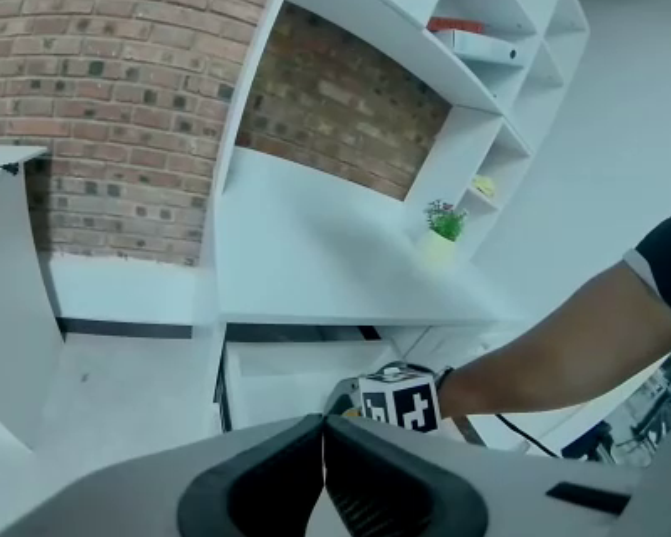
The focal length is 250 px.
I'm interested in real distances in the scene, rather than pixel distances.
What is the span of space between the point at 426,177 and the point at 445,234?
0.284m

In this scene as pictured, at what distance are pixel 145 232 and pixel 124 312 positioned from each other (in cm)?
37.0

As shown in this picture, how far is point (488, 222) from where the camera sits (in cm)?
96.5

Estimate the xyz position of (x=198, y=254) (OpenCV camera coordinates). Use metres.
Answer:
(-0.509, -0.060, 0.876)

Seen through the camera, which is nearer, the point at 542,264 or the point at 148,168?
the point at 148,168

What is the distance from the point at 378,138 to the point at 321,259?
67.8 centimetres

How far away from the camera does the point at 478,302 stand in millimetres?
640

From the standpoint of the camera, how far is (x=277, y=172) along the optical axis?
2.411 feet

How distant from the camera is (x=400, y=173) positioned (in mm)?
1026

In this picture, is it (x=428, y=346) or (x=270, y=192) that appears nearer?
(x=428, y=346)

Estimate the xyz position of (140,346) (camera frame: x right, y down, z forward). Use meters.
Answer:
(-0.814, 0.314, 0.859)

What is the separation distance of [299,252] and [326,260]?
0.050 meters

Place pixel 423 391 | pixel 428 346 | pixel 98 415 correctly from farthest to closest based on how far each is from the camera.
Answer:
pixel 98 415 → pixel 428 346 → pixel 423 391

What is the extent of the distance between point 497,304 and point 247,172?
2.792 feet

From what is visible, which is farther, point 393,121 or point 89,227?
point 393,121

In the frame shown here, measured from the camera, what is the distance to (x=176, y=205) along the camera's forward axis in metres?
0.748

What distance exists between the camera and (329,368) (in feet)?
1.574

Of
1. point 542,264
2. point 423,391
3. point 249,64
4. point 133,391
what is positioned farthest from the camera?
point 542,264

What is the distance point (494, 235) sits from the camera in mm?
1069

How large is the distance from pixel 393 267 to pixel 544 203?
899mm

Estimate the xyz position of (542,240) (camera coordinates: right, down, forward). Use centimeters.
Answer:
(89.1, -13.4, 93.6)

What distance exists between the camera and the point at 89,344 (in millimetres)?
741

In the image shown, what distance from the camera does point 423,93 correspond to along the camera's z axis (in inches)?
33.38
